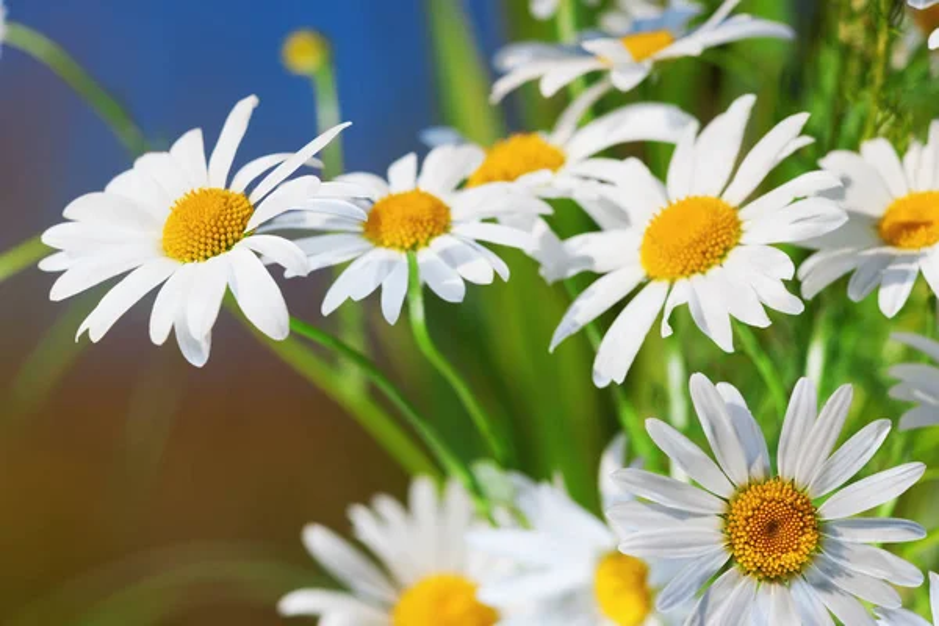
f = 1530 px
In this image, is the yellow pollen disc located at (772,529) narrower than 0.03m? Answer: Yes.
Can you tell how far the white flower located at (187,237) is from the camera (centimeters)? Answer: Approx. 23.8cm.
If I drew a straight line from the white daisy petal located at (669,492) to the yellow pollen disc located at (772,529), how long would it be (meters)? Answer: Approx. 0.017m.
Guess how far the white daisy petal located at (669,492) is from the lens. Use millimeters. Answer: Approx. 226mm.
